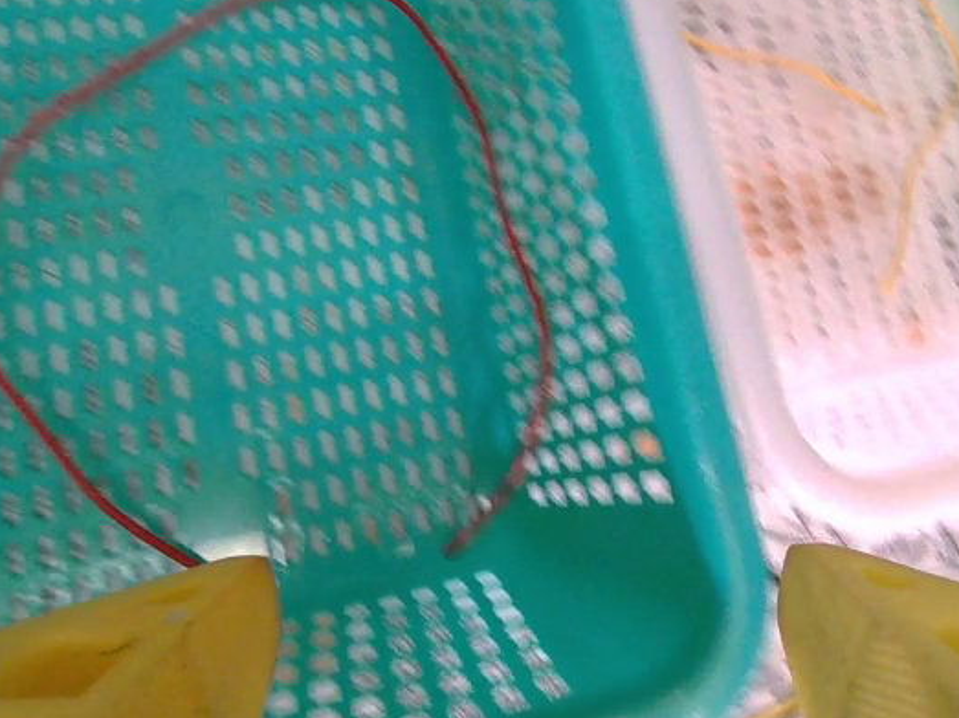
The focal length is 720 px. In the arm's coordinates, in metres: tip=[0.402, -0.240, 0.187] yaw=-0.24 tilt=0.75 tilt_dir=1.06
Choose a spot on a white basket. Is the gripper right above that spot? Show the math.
White basket: pixel (939, 398)
Going straight down, the gripper lands at: (414, 545)
Error right in the picture: about 0.226 m
Error up in the picture: about 0.055 m
Picture right, in the arm's axes = (cos(yaw), sin(yaw)) = (cos(-0.24), sin(-0.24)) = (0.971, -0.238)
Picture up, in the arm's axes = (-sin(yaw), cos(yaw)) = (0.238, 0.971)
Move = error right * picture right + error up * picture up = 0.226 * (0.971, -0.238) + 0.055 * (0.238, 0.971) = (0.233, 0.000) m
Goal = tip + move = (0.402, -0.240) + (0.233, 0.000) = (0.635, -0.240) m
Length of the move = sqrt(0.233^2 + 0.000^2) = 0.233 m
Lined up (within 0.02 m)? 0.233 >= 0.02, so no
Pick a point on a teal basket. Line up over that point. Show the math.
Teal basket: pixel (250, 292)
Going straight down, the gripper lands at: (414, 545)
Error right in the picture: about -0.059 m
Error up in the picture: about 0.087 m
Picture right, in the arm's axes = (cos(yaw), sin(yaw)) = (cos(-0.24), sin(-0.24)) = (0.971, -0.238)
Picture up, in the arm's axes = (-sin(yaw), cos(yaw)) = (0.238, 0.971)
Move = error right * picture right + error up * picture up = -0.059 * (0.971, -0.238) + 0.087 * (0.238, 0.971) = (-0.037, 0.099) m
Goal = tip + move = (0.402, -0.240) + (-0.037, 0.099) = (0.365, -0.141) m
Length of the move = sqrt((-0.037)^2 + 0.099^2) = 0.106 m
Lined up before the move (within 0.02 m)? 0.106 >= 0.02, so no
